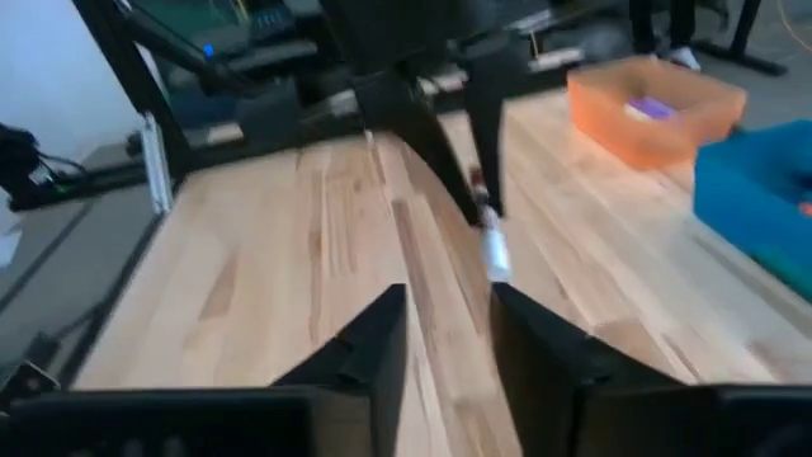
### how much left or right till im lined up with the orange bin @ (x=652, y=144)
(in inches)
10.1 inches right.

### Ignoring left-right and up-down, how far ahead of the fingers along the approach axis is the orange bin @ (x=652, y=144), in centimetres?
Approx. 36.8 centimetres.

